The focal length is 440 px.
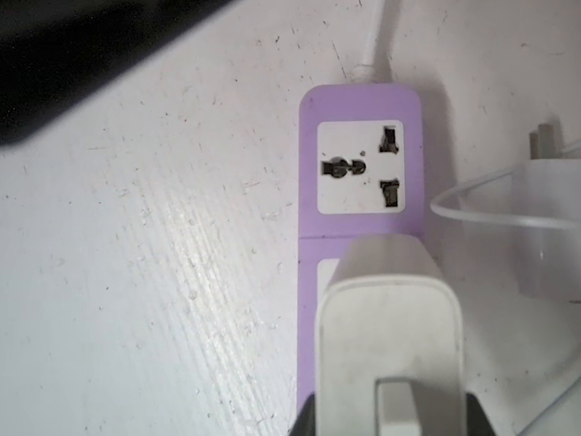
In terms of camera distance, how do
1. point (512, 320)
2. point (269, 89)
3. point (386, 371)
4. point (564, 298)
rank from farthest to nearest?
point (269, 89) → point (512, 320) → point (564, 298) → point (386, 371)

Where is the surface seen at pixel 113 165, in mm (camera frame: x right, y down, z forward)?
(-77, -24, 224)

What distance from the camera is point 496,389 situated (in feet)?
0.591

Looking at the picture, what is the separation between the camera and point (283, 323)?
0.666ft

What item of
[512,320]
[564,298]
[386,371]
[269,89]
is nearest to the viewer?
[386,371]

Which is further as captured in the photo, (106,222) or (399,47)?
(106,222)

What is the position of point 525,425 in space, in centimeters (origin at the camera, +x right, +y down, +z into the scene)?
(9.9, 8.2, 17.7)

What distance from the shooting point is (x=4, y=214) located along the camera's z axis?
0.236 m

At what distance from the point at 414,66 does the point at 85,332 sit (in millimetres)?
183

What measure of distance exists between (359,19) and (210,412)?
6.96 inches

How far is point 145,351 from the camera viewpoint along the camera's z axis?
21.8 centimetres

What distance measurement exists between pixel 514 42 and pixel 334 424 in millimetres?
176

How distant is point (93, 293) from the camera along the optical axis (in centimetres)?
22.4

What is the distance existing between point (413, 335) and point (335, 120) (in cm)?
10.7

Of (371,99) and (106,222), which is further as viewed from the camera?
(106,222)

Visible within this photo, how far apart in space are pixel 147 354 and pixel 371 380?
0.524 ft

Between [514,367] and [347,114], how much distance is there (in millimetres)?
123

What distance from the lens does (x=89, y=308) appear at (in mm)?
224

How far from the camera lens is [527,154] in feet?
0.584

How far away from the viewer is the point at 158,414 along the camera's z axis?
0.707 ft

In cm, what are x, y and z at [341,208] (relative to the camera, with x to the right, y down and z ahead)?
(2.1, -0.4, 16.7)

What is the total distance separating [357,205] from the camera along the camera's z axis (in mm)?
166

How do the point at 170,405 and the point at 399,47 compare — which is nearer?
the point at 399,47
